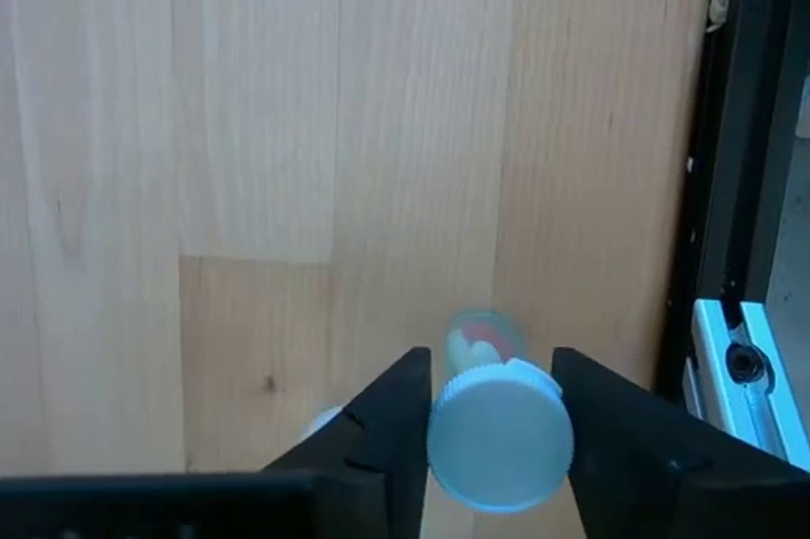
Give your best guess for how wide the white cap is.
[1] 2.5 cm [2] 1.2 cm [3] 5.0 cm
[1] 2.5 cm
I'm trying to figure out if the black frame rail or the medicine bottle is closer to the camera. Which?
[1] the medicine bottle [2] the black frame rail
[1] the medicine bottle
What distance separates the white cap from the camera?
[1] 4.6 cm [2] 8.7 cm
[2] 8.7 cm
